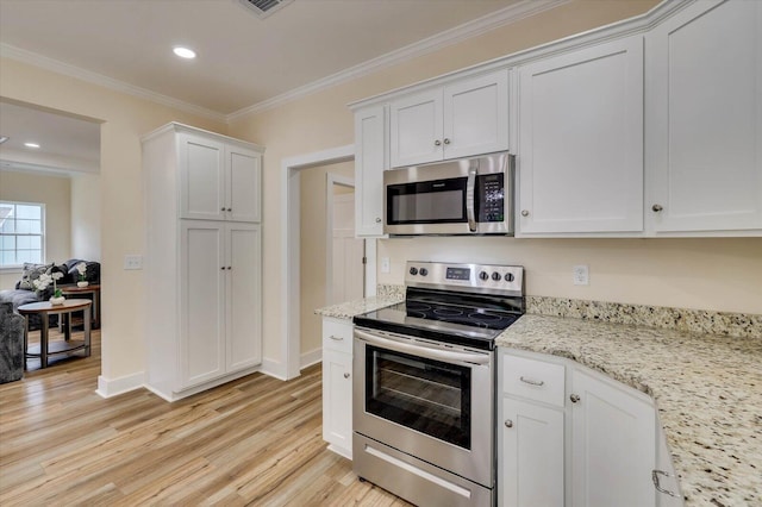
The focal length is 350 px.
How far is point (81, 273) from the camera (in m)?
5.307
